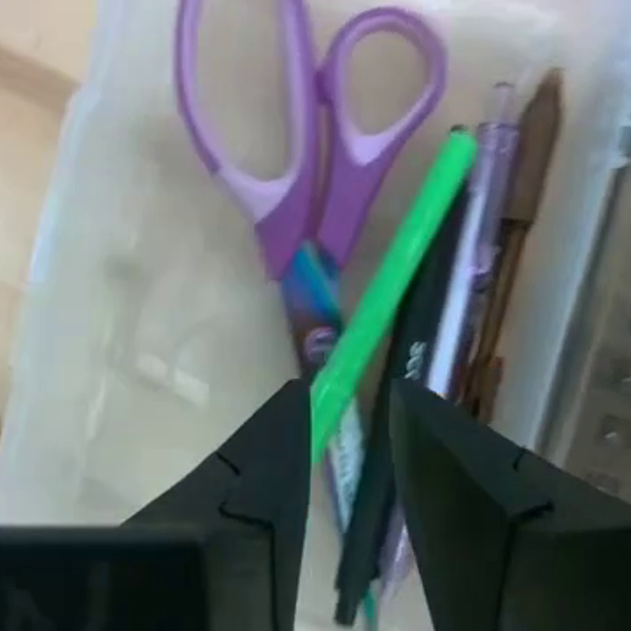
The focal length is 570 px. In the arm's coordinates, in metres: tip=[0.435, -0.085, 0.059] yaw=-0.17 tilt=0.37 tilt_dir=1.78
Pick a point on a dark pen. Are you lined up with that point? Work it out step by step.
Dark pen: pixel (419, 321)
Spot straight below the gripper: (368, 378)
Error right in the image ~ 0.014 m
Error up in the image ~ 0.017 m
Image right, in the arm's axes = (cos(yaw), sin(yaw)) = (cos(-0.17), sin(-0.17)) = (0.986, -0.169)
Image up, in the arm's axes = (-sin(yaw), cos(yaw)) = (0.169, 0.986)
Move = error right * image right + error up * image up = 0.014 * (0.986, -0.169) + 0.017 * (0.169, 0.986) = (0.017, 0.014) m
Target = tip + move = (0.435, -0.085) + (0.017, 0.014) = (0.452, -0.071) m
Length of the move = sqrt(0.017**2 + 0.014**2) = 0.022 m
Lined up (within 0.02 m)? 0.022 >= 0.02, so no
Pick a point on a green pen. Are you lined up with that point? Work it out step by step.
Green pen: pixel (402, 255)
Spot straight below the gripper: (368, 378)
Error right in the image ~ 0.009 m
Error up in the image ~ 0.035 m
Image right, in the arm's axes = (cos(yaw), sin(yaw)) = (cos(-0.17), sin(-0.17)) = (0.986, -0.169)
Image up, in the arm's axes = (-sin(yaw), cos(yaw)) = (0.169, 0.986)
Move = error right * image right + error up * image up = 0.009 * (0.986, -0.169) + 0.035 * (0.169, 0.986) = (0.015, 0.033) m
Target = tip + move = (0.435, -0.085) + (0.015, 0.033) = (0.450, -0.052) m
Length of the move = sqrt(0.015**2 + 0.033**2) = 0.036 m
Lined up (within 0.02 m)? 0.036 >= 0.02, so no
